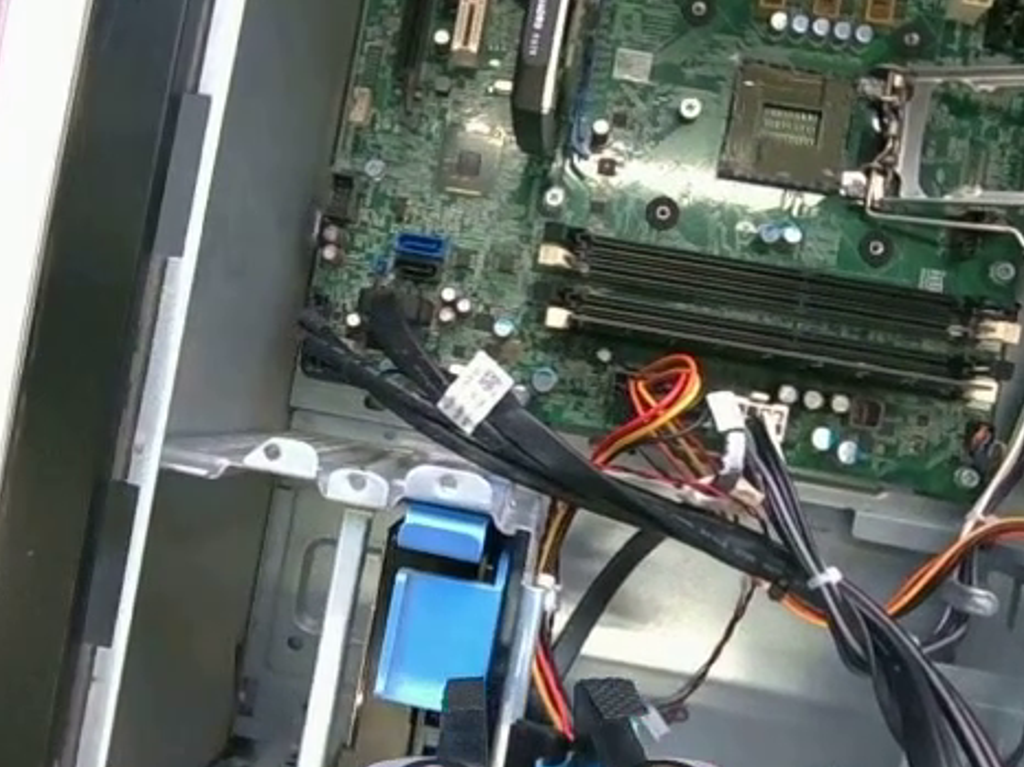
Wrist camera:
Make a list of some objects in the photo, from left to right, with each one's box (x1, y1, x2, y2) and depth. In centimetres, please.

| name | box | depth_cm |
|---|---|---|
| blue plastic latch | [374, 558, 508, 712] | 17.3 |
| blue plastic latch | [396, 503, 490, 565] | 16.9 |
| black cable bundle | [552, 530, 664, 677] | 28.4 |

